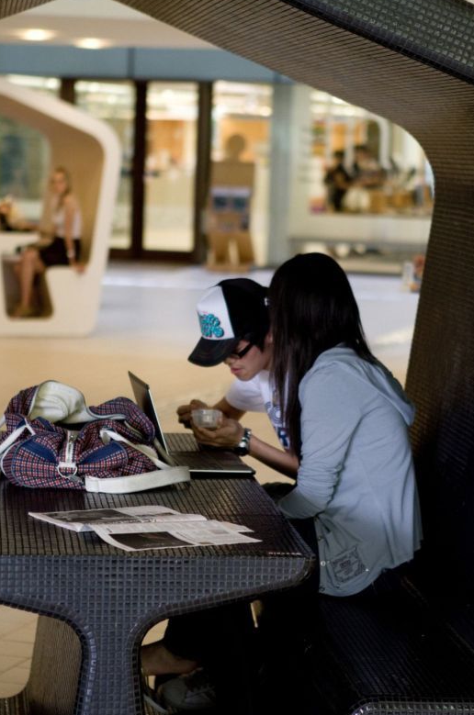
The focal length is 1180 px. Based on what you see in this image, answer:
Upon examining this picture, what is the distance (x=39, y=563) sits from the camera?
2175 millimetres

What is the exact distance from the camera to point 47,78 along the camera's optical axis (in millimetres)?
19883

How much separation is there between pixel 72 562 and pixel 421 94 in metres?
1.52

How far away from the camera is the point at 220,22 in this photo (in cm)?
314

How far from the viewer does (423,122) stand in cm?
336

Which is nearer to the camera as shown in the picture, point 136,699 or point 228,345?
point 136,699

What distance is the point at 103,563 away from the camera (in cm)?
220

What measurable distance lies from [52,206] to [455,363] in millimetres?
9773

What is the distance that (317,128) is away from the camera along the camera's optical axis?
1927 cm

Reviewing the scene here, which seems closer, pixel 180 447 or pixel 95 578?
pixel 95 578

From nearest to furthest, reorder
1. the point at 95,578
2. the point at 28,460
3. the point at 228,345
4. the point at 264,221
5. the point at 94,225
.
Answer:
1. the point at 95,578
2. the point at 28,460
3. the point at 228,345
4. the point at 94,225
5. the point at 264,221

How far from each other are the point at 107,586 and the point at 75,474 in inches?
20.0

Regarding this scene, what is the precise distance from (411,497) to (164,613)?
869mm

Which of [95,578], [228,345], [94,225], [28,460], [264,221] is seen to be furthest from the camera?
[264,221]

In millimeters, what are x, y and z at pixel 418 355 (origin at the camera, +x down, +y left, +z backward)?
(-6, -562, -3661)

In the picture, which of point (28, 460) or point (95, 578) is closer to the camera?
point (95, 578)

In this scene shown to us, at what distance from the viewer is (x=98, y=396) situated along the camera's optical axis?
8.21 meters

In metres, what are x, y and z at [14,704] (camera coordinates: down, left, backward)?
(0.97, 0.62, -3.30)

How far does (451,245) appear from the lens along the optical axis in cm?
340

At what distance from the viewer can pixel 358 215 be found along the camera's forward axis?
1901 cm

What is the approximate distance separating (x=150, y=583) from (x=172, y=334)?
9.45m

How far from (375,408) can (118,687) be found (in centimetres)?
94

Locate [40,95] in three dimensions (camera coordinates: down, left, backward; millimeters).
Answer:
(-2460, 1843, -11106)
